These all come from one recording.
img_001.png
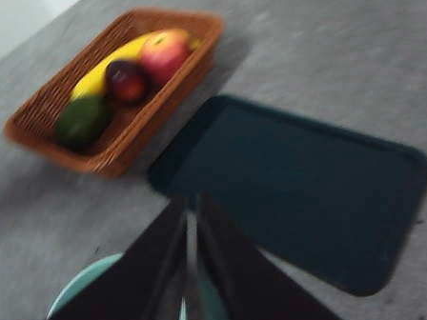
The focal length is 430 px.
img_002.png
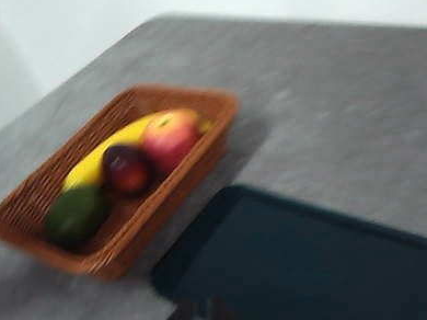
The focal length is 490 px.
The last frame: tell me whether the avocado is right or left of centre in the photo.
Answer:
left
